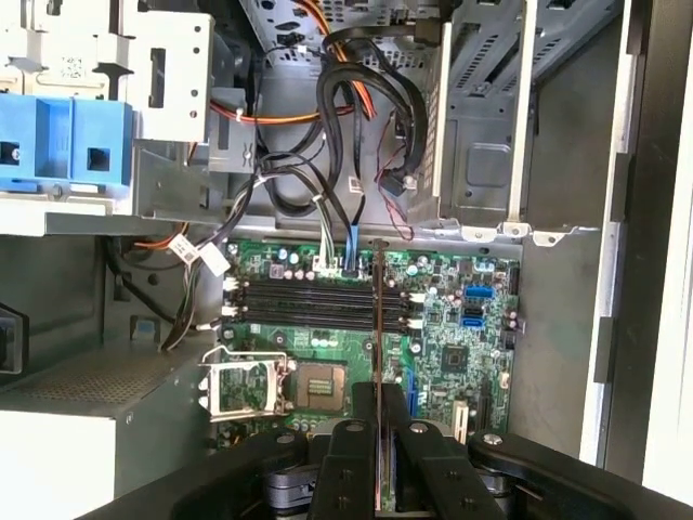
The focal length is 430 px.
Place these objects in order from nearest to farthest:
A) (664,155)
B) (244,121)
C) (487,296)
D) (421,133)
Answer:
(664,155), (421,133), (244,121), (487,296)

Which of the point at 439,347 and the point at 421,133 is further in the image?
the point at 439,347

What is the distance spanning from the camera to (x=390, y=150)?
355mm

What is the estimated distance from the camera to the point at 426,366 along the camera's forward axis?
0.358m

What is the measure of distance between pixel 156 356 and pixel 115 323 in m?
0.072

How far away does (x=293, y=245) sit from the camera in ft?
1.168

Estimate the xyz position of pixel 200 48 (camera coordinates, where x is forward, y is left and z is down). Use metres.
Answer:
(0.203, 0.070, -0.104)

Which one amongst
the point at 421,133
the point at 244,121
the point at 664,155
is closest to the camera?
the point at 664,155

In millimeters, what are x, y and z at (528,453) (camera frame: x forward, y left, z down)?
(102, -44, 46)

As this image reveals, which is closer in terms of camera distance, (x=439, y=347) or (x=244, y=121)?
(x=244, y=121)

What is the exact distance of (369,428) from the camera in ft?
0.379

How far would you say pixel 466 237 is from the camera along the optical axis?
207mm

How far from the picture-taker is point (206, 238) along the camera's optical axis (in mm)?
336

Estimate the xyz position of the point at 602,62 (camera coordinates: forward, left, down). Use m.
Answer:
(0.237, -0.143, -0.113)

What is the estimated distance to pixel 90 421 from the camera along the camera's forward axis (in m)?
0.221

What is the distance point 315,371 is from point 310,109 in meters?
0.219

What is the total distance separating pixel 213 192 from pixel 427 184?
0.164 metres

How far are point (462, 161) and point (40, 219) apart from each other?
30.0 cm

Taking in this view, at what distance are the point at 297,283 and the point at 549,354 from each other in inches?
7.71

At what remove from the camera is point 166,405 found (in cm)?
28.2

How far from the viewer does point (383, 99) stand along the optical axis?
35.5 centimetres

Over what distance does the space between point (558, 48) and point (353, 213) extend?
18.2 centimetres

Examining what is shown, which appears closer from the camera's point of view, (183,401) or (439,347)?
(183,401)
